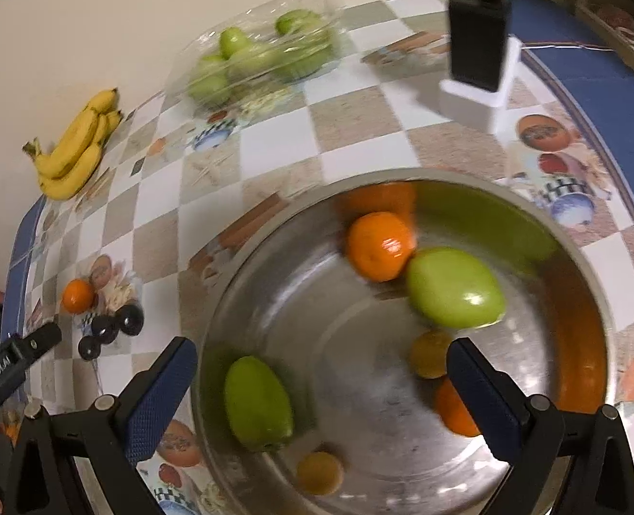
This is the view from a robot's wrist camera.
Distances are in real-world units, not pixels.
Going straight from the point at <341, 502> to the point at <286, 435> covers 61 mm.
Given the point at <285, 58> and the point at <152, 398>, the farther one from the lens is the point at <285, 58>.
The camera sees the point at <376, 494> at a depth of 129 mm.
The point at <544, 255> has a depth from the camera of 124 mm.
